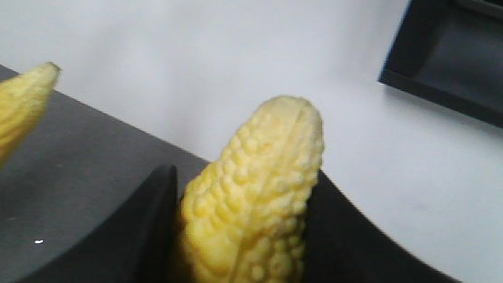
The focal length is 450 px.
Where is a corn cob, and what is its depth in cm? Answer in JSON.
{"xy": [239, 246], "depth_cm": 9.8}
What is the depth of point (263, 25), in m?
0.657
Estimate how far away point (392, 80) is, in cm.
54.4
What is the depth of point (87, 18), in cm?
79.1
